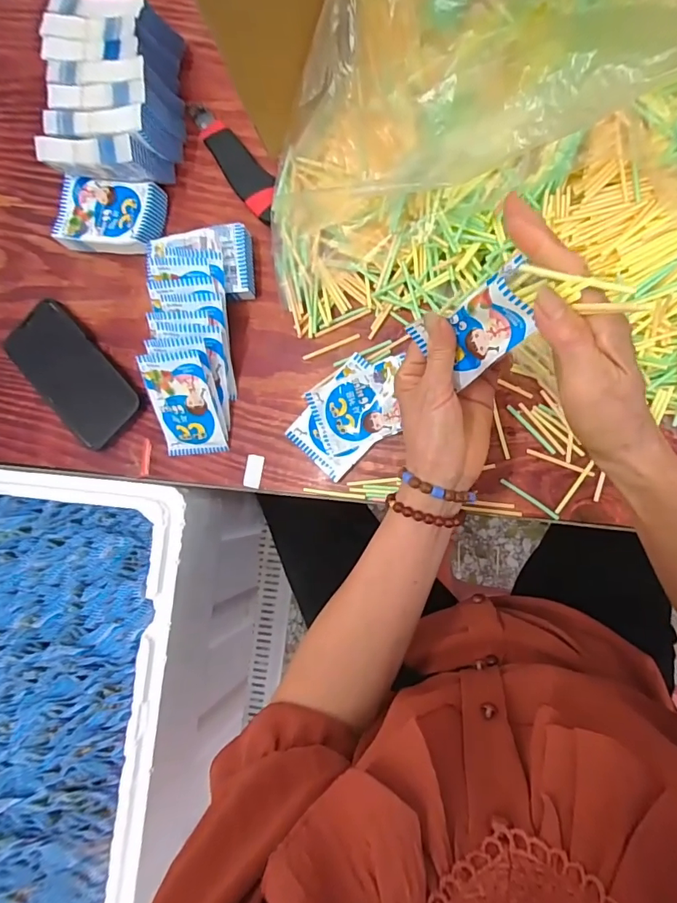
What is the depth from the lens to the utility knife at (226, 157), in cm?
49.2
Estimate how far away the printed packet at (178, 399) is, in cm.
46.3
